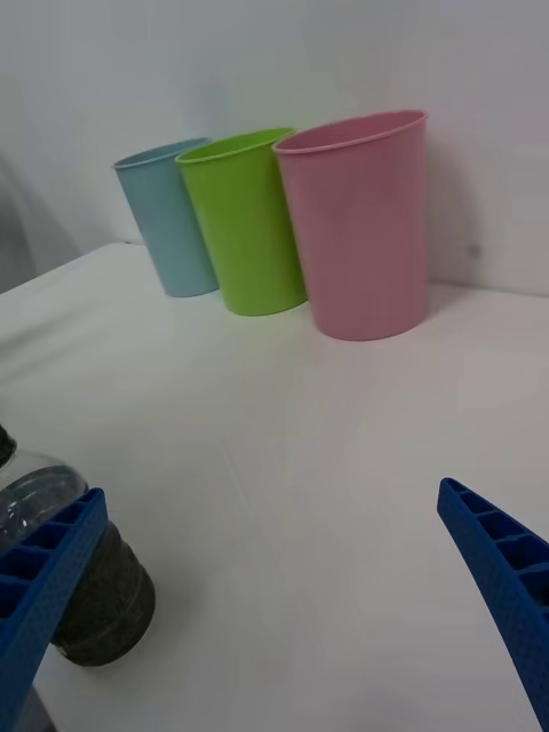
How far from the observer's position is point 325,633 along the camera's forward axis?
0.908 feet

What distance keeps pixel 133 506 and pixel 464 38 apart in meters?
0.56

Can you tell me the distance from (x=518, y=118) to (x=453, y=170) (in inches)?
3.30

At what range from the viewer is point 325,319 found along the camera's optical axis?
0.56 metres

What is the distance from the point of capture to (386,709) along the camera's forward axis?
0.780 ft

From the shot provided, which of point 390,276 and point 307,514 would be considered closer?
point 307,514

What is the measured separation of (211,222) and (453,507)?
1.753 ft

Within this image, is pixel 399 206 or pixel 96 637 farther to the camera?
pixel 399 206

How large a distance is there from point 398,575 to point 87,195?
1.19 m

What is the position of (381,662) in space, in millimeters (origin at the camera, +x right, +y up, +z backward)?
(64, -170, -256)

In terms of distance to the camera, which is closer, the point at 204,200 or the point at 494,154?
the point at 494,154

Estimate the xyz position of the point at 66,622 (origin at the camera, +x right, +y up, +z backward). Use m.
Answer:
(-0.118, -0.147, -0.257)

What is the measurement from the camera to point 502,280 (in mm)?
563

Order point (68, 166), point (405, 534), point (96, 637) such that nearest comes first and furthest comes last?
1. point (96, 637)
2. point (405, 534)
3. point (68, 166)

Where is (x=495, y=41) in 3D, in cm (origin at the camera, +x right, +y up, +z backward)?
(22.2, 32.2, -43.7)

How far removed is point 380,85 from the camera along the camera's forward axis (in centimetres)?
52.8

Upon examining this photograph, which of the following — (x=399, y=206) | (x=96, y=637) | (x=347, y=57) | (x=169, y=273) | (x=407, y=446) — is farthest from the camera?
(x=169, y=273)

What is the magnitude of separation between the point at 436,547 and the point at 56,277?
1035mm

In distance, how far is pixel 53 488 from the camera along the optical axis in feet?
0.78

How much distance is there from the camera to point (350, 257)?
486 millimetres

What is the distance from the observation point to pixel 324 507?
1.166 feet

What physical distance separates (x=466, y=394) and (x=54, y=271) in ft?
3.36

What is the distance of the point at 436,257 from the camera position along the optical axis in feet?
1.99
